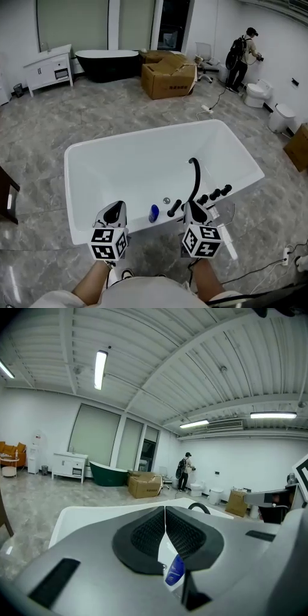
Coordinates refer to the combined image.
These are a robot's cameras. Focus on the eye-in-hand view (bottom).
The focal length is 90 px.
distant one of pixel (228, 442), pixel (235, 417): pixel (228, 442)
nearest to cam (pixel (147, 424)|pixel (131, 501)): pixel (131, 501)
viewer distance to pixel (88, 434): 2.74 m
distance from camera to pixel (148, 403): 2.69 m
pixel (233, 478) distance from lens: 2.40 m
